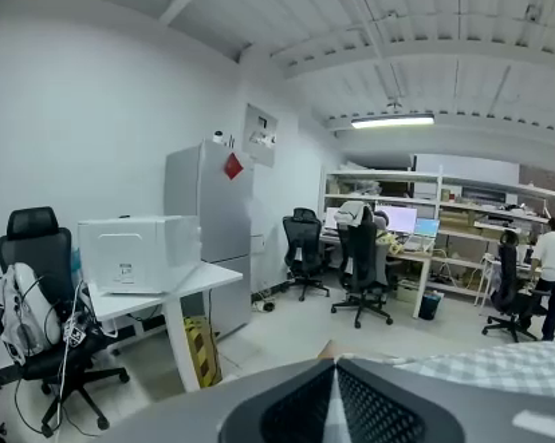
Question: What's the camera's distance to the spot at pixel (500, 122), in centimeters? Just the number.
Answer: 172

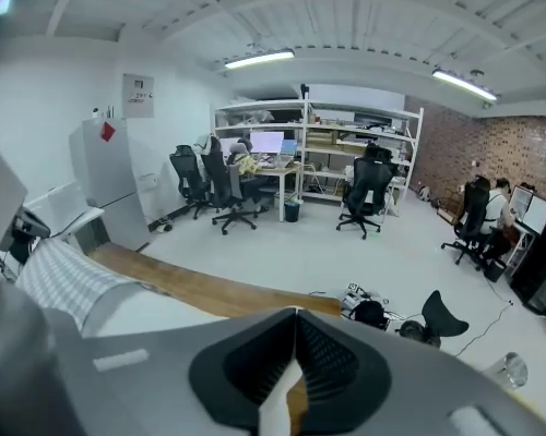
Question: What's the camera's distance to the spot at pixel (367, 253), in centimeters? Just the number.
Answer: 156

